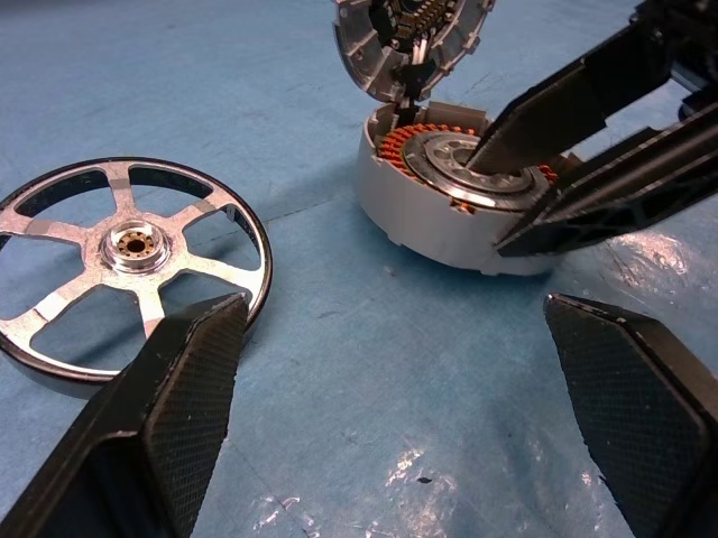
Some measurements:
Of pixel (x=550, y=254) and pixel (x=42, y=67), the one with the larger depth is pixel (x=42, y=67).
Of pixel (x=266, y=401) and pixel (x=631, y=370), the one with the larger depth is pixel (x=266, y=401).
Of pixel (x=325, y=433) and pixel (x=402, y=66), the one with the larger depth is pixel (x=402, y=66).
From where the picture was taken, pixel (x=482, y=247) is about 15 cm away.
